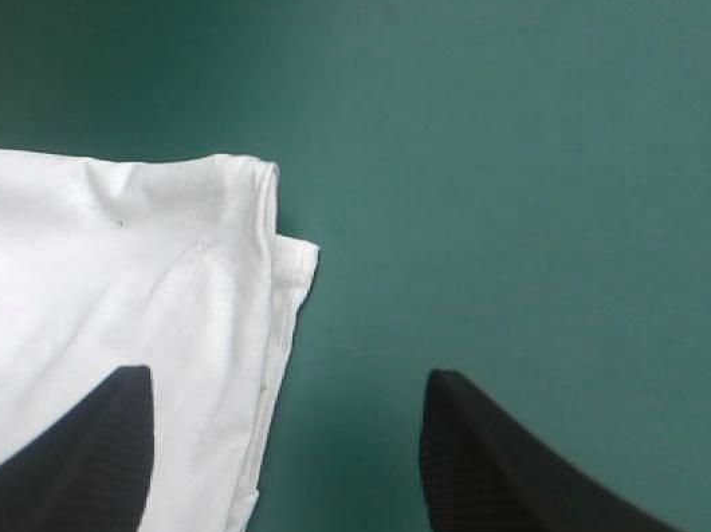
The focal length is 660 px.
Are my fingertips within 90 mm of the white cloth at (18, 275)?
No

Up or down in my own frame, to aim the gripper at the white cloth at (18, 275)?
Down

